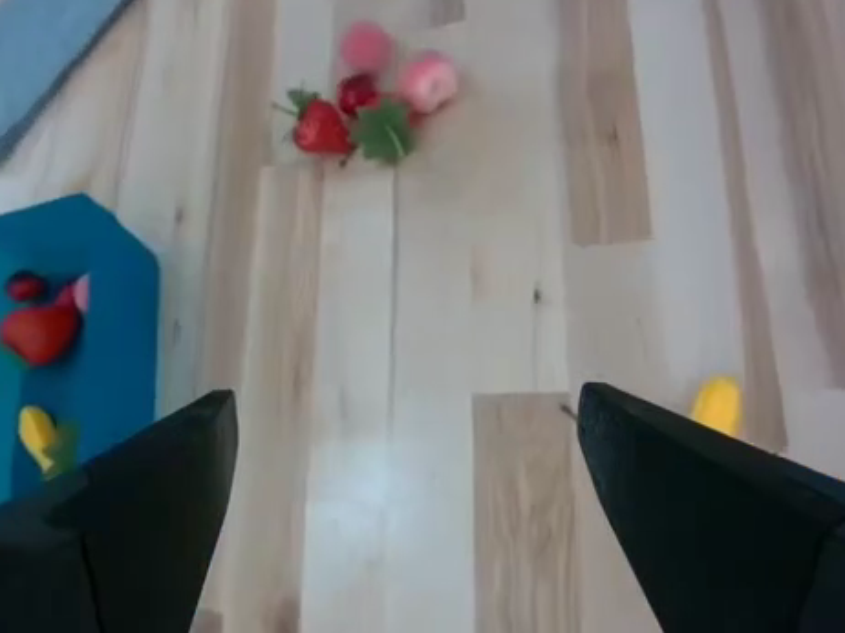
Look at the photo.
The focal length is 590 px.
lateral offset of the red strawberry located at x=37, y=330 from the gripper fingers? About 20.8 centimetres left, I think.
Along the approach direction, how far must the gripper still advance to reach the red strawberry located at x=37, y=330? Around 24.6 centimetres forward.
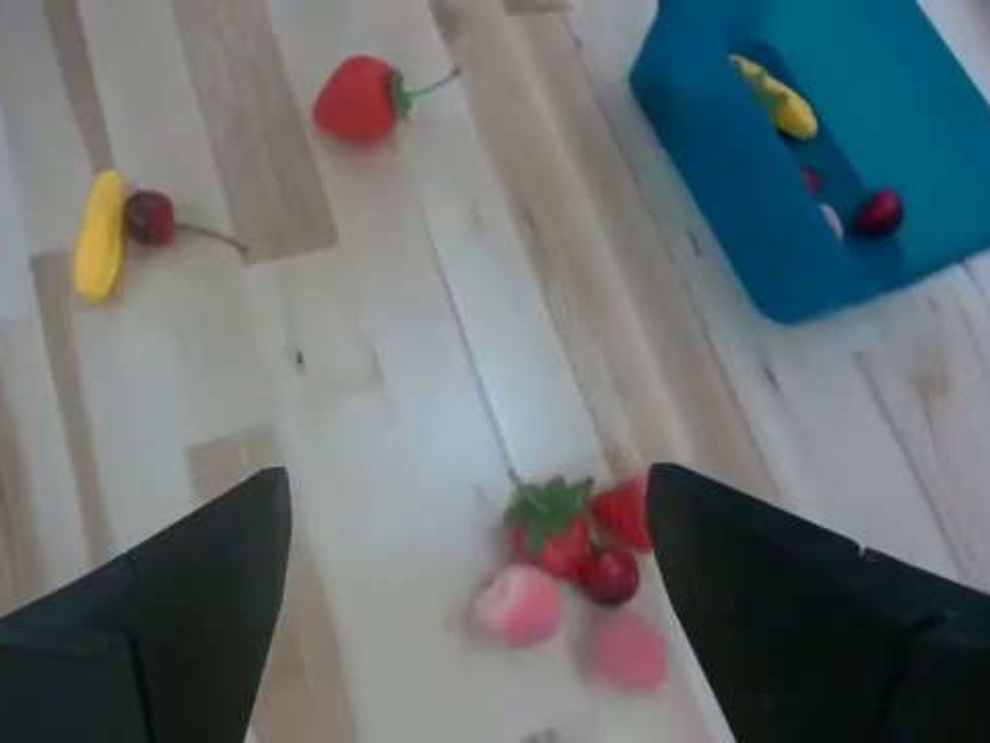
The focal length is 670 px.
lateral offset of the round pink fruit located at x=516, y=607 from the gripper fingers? About 3.1 centimetres right, I think.
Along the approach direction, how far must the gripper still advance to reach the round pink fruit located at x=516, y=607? Around 11.1 centimetres forward.
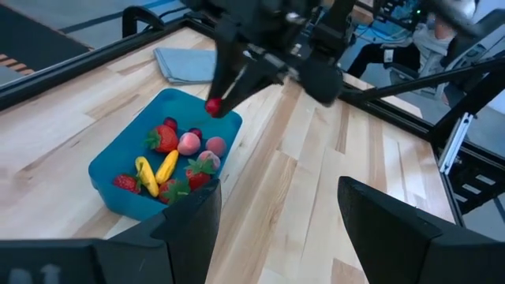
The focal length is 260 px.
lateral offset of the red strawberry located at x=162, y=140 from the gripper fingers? About 14.1 centimetres left, I think.
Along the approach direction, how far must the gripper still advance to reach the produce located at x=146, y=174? Around 19.6 centimetres forward.
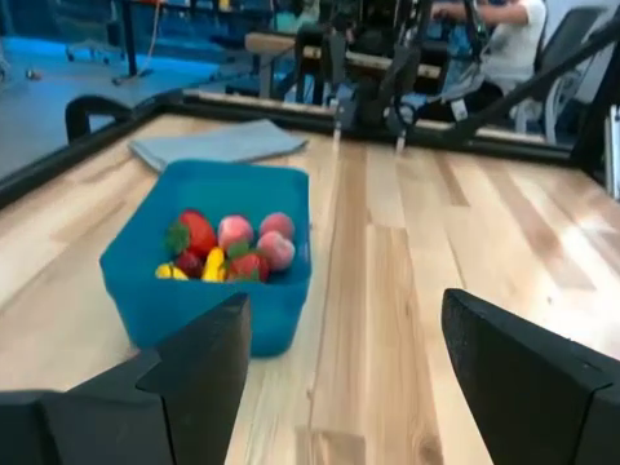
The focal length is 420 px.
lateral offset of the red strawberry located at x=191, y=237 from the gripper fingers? About 10.7 centimetres left, I think.
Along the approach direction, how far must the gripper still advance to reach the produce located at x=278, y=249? Around 22.0 centimetres forward.
